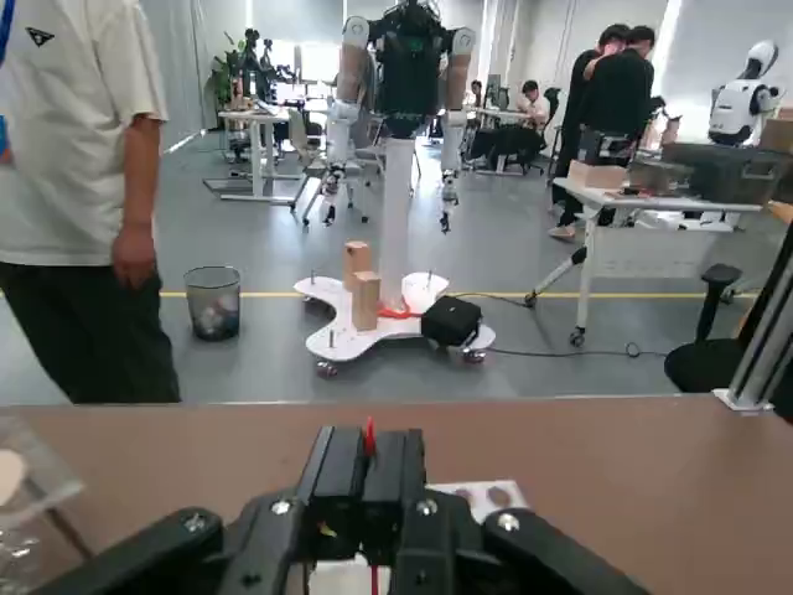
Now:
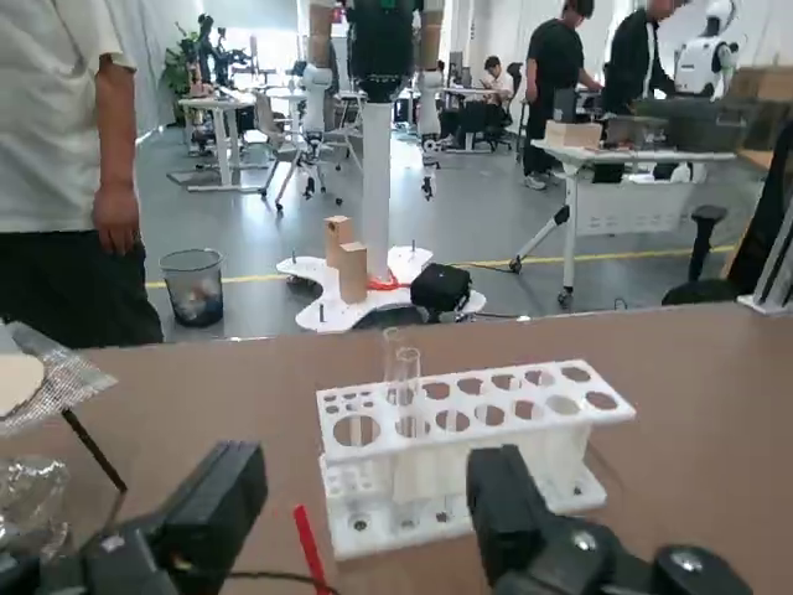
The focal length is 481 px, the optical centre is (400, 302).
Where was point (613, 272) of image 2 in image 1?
[631, 313]
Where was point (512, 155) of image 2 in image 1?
[543, 180]
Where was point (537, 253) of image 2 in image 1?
[553, 288]
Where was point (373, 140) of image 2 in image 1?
[395, 174]
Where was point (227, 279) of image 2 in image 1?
[247, 293]
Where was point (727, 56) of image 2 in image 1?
[766, 100]
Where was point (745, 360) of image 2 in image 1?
[700, 466]
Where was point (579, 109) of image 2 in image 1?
[603, 152]
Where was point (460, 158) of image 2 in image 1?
[490, 179]
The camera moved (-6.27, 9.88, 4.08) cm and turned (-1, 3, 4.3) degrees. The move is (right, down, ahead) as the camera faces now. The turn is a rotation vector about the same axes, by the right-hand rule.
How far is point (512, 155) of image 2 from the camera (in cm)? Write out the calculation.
Match in image 1: (543, 180)
Lens distortion: small
Corrected for the turn = (543, 180) rotated by (1, -3, -4.3) degrees = (507, 163)
Disparity in y = 163 − 155 = 8 px, too small to triangulate
Depth by eye ≈ 645.0 cm
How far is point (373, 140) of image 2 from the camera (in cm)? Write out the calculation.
Match in image 1: (395, 174)
Lens distortion: small
Corrected for the turn = (395, 174) rotated by (1, -3, -4.3) degrees = (360, 166)
Disparity in y = 166 − 140 = 26 px
Pixels from centre = 166 − 302 = -136 px
Depth = (focal length × move down − pixels from centre × move ahead) ÷ disparity = (481 × 9.88 − (-136) × 4.08) ÷ 26 = (4752.28 − (-554.88)) ÷ 26 = 5307.16 ÷ 26 = 204.1 cm
